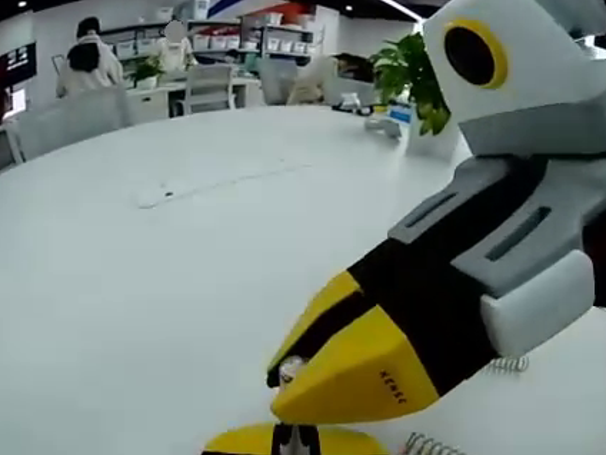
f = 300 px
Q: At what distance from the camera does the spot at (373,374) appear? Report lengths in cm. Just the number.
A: 6.4
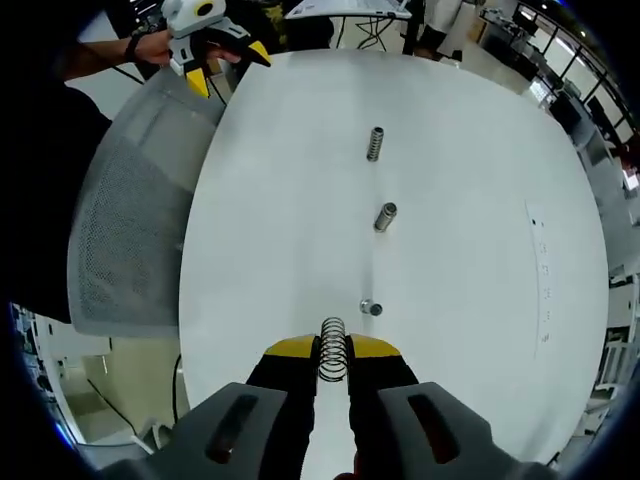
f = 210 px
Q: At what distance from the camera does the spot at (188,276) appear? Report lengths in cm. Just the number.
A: 24.6
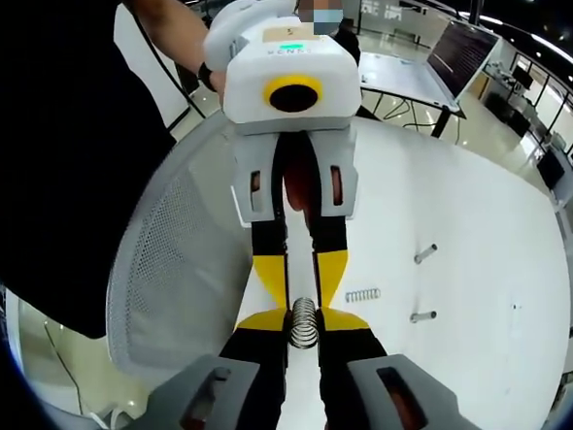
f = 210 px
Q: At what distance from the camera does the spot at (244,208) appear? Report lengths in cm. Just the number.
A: 13.3
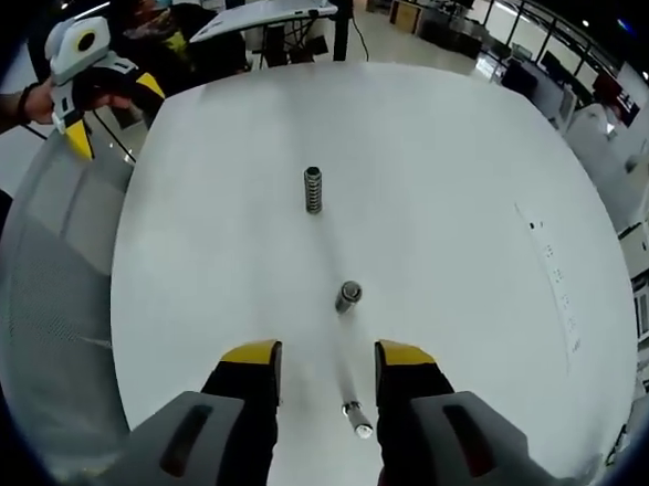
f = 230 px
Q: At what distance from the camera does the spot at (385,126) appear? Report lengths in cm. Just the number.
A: 31.4
